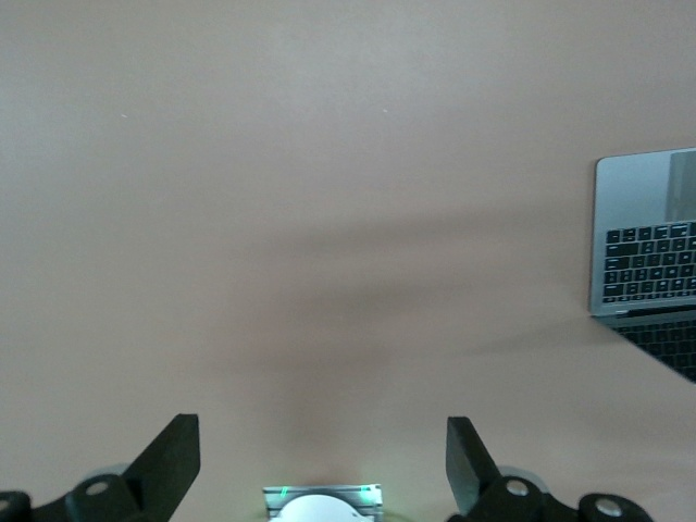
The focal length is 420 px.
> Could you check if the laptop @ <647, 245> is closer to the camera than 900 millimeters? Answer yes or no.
yes
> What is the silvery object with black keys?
A laptop
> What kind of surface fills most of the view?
It is a smooth, plain, beige-grey surface with a slight sheen.
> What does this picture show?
A robot gripper's two black fingers point over a mostly bare, pale surface, with part of an open grey laptop at the right edge.
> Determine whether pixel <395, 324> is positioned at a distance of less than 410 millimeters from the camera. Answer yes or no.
no
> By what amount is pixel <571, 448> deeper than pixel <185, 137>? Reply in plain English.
Pixel <571, 448> is farther from the camera than pixel <185, 137> by 104 millimeters.
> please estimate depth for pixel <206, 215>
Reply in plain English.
Pixel <206, 215> has a depth from the camera of 560 millimeters.
